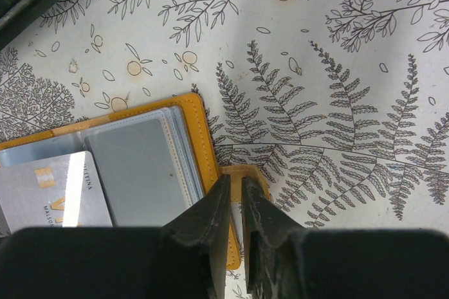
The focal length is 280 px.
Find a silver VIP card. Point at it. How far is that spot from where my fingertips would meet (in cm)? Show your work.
Where the fingertips would meet: at (235, 182), depth ~ 14.9 cm
Silver VIP card: at (49, 193), depth ~ 15.8 cm
Forward = object depth - fingertip depth = 15.8 - 14.9 = 0.9 cm
Right of the fingertips ~ -10.7 cm
Down from the fingertips ~ 0.8 cm
Distance = sqrt(forward**2 + right**2 + down**2) = sqrt(0.9**2 + (-10.7)**2 + 0.8**2) = 10.8 cm
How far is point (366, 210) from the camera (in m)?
0.141
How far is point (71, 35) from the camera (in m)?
0.159
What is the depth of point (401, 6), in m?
0.118
